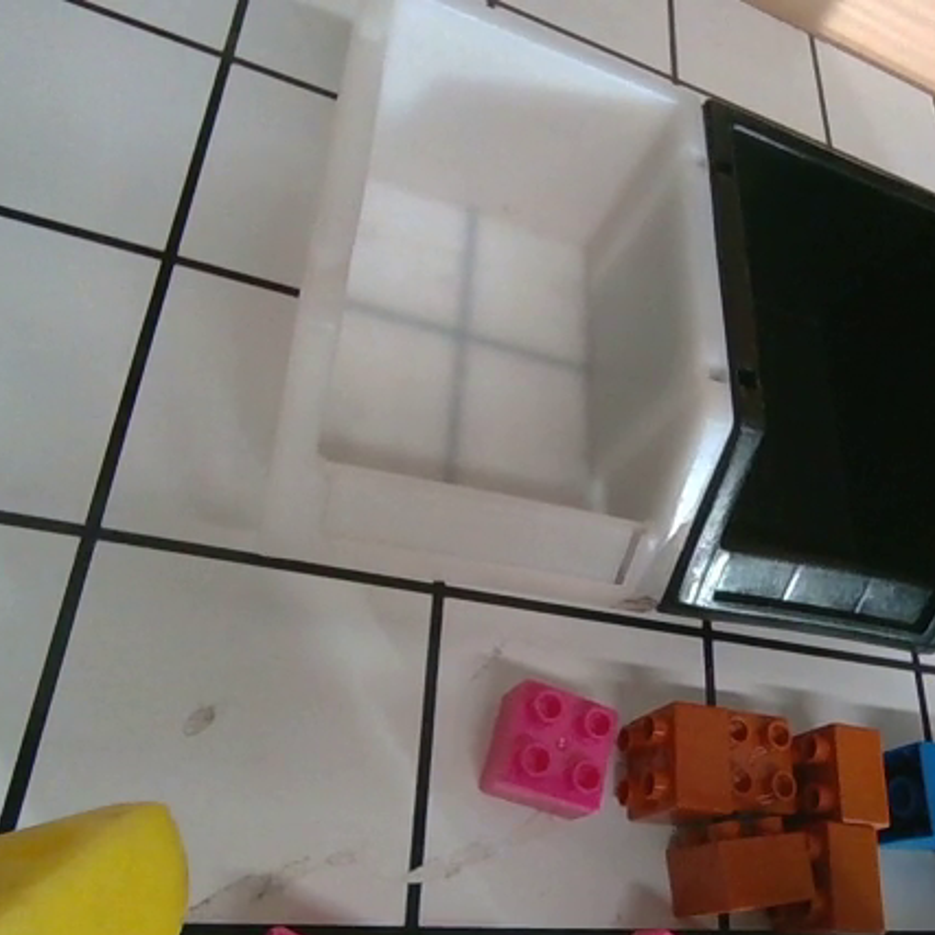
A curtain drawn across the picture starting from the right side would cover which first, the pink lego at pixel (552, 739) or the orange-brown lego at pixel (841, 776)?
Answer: The orange-brown lego.
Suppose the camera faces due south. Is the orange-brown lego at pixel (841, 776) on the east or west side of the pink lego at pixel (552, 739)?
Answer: West.
